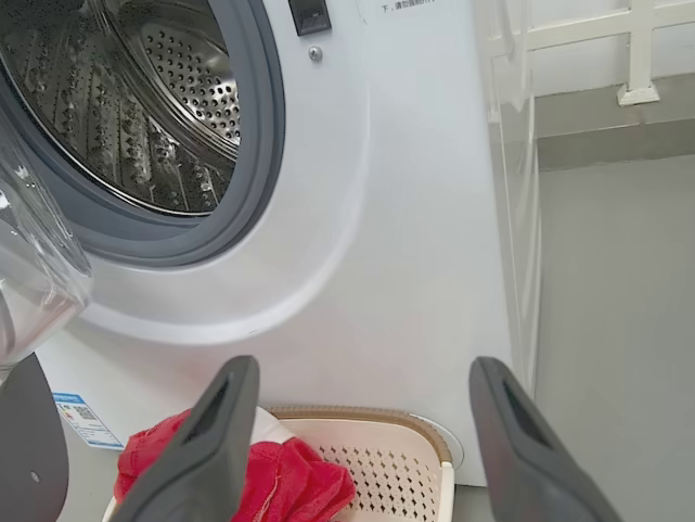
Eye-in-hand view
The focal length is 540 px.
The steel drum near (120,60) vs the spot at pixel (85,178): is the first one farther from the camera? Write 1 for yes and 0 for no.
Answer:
1
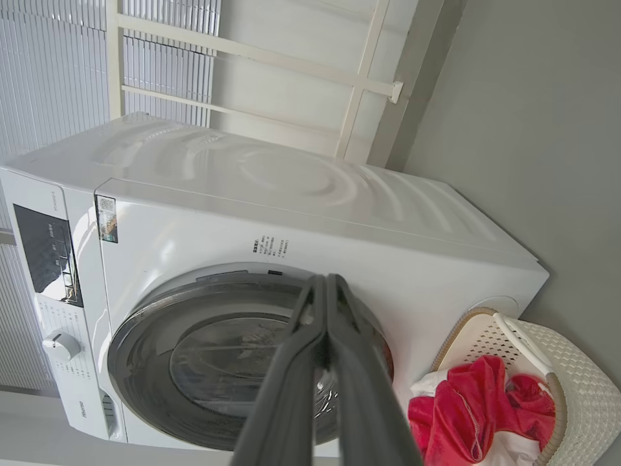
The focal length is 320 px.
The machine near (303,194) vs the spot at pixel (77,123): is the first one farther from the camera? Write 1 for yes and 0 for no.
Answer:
0
